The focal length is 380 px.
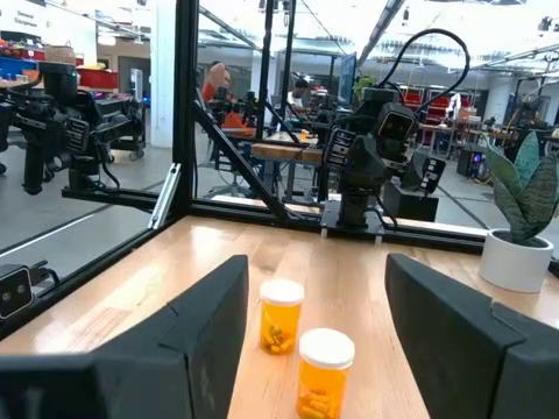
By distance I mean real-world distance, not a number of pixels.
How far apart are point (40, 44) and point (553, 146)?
606.3cm

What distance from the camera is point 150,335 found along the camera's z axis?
6.3 centimetres

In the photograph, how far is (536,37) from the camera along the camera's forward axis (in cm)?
441.9

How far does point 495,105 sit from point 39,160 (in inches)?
209.07

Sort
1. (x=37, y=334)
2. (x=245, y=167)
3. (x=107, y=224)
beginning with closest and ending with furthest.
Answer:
1. (x=37, y=334)
2. (x=245, y=167)
3. (x=107, y=224)

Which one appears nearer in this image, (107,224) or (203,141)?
(203,141)

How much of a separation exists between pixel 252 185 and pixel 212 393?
0.71m

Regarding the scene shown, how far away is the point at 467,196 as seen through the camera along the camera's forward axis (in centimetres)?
420.1

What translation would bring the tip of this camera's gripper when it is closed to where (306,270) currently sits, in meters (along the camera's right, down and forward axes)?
(0.030, 0.077, 0.478)

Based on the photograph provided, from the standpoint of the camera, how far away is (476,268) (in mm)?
649

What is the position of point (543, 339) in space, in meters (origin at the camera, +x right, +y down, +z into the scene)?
(0.044, 0.021, 0.061)

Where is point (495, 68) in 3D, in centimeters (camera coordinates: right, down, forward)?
(270.5, -177.0, 460.4)

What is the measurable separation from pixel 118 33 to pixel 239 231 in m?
4.80

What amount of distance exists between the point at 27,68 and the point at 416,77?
408.0 cm

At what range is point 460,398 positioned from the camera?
72mm

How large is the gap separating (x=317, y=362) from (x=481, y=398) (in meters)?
0.24

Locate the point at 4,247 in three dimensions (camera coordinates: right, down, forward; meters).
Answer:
(-1.763, 0.242, 2.439)

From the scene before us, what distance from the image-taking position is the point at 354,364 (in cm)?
38.4

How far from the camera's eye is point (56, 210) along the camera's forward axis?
10.392 ft

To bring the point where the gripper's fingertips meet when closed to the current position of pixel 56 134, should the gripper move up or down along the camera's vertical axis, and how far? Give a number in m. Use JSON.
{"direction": "up", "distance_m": 0.156}

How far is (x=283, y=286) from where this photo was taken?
1.316ft

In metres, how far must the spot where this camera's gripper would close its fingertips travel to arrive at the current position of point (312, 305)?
0.40

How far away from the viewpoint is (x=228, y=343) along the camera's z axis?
0.08 metres

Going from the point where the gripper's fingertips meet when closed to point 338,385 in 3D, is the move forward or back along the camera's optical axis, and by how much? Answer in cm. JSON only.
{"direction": "forward", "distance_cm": 19.2}

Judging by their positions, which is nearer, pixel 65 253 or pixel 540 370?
pixel 540 370

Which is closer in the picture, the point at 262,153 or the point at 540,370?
the point at 540,370

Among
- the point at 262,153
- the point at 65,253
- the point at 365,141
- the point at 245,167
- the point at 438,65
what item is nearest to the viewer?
the point at 365,141
